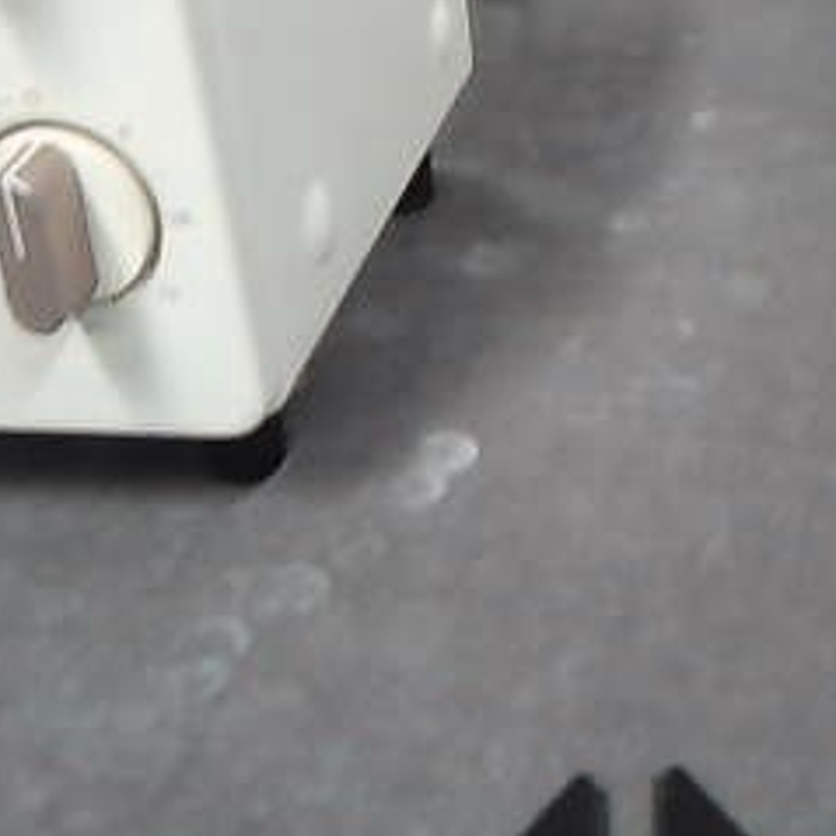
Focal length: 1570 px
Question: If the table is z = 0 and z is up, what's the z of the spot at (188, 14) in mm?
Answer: 118 millimeters

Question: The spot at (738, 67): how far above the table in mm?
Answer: 0 millimeters

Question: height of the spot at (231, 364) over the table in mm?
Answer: 45 millimeters

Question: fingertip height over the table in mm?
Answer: 116 millimeters

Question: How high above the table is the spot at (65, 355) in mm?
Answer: 47 millimeters

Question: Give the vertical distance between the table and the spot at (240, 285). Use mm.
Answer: 63 millimeters

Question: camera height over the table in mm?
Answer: 210 millimeters

